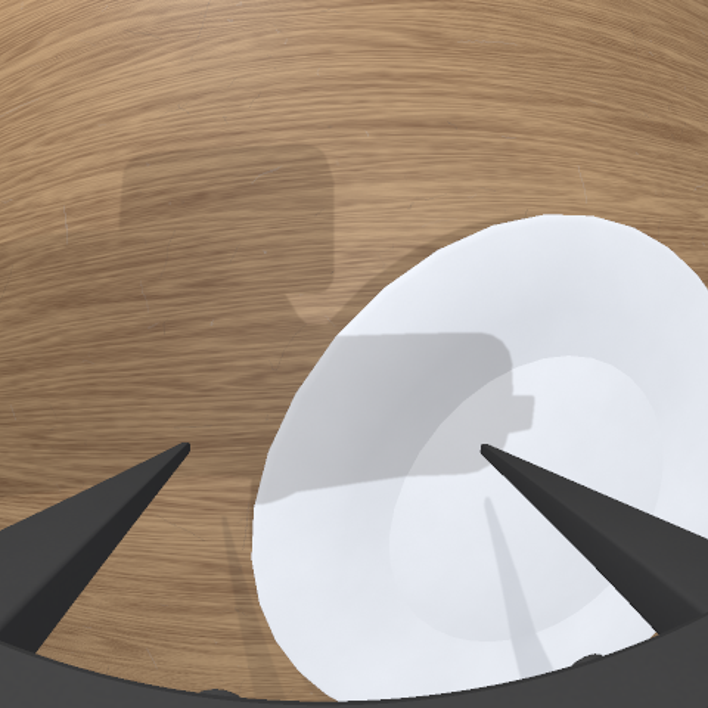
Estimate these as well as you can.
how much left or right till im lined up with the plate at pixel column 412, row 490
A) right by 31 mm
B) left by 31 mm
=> A)
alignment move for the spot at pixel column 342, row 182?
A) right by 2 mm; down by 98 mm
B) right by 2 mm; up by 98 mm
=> B)
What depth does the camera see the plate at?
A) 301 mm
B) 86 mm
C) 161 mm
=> C)
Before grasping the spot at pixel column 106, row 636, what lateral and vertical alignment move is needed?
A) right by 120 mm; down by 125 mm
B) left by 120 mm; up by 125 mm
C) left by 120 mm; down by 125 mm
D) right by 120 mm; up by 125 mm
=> C)
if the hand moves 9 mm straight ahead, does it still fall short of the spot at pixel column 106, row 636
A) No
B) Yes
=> B)
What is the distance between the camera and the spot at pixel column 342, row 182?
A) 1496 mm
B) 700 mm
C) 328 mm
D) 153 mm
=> D)
